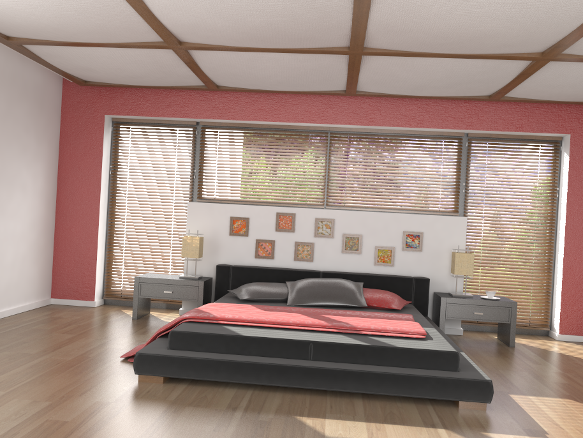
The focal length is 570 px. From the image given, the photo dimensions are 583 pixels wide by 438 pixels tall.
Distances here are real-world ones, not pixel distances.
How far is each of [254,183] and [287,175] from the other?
384mm

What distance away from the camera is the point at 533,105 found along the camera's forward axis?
19.1ft

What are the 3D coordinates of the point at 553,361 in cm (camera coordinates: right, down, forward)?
(221, 120, 479)

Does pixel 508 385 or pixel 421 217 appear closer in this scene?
pixel 508 385

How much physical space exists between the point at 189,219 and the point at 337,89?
204 cm

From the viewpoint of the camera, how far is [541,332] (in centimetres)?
600

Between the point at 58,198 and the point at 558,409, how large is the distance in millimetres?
5194

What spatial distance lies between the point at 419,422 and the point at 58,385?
2.11m

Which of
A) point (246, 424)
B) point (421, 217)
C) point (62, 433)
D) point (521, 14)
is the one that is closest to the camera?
point (62, 433)

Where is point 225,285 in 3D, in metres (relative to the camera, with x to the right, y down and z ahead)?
(-0.67, 0.68, 5.76)

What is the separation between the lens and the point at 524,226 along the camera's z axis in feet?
19.9

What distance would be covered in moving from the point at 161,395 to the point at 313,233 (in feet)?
9.55

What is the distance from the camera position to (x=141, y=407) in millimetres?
3079

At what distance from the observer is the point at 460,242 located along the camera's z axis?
5.77 m

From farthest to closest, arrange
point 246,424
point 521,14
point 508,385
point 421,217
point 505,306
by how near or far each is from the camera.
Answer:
point 421,217 → point 505,306 → point 508,385 → point 521,14 → point 246,424

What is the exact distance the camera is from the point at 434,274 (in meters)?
5.79

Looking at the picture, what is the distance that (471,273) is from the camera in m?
5.47

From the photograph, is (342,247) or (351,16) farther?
(342,247)

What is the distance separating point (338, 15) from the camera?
3545mm

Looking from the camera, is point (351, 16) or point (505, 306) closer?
point (351, 16)

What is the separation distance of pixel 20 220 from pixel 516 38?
15.3 ft

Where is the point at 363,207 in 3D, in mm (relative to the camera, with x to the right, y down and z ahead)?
(779, -121, 6153)

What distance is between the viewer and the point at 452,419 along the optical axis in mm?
3174
